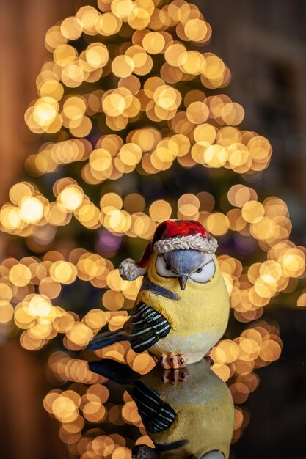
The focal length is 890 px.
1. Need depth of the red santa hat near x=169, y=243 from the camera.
61 cm.
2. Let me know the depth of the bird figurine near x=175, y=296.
62 cm.
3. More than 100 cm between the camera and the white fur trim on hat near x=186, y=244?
No.
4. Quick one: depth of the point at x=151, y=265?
63 cm.
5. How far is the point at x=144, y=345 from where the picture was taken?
62 cm.
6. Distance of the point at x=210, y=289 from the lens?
63 cm.
